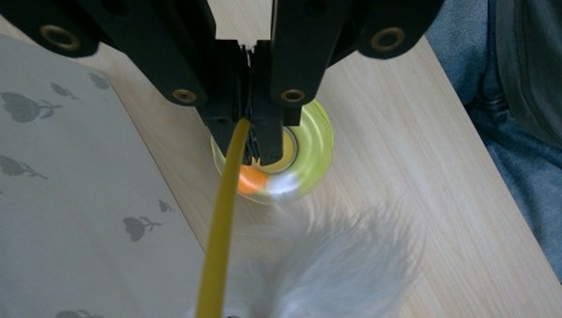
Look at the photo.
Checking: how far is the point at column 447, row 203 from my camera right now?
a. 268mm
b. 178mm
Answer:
a. 268mm
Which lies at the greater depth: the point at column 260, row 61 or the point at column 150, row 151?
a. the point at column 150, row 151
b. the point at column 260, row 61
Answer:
a. the point at column 150, row 151
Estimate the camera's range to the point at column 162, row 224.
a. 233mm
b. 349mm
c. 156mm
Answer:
a. 233mm
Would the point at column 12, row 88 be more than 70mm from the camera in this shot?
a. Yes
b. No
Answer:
a. Yes
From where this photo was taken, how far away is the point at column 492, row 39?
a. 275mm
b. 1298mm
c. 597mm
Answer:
a. 275mm
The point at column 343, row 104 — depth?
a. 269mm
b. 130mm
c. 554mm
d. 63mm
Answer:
a. 269mm
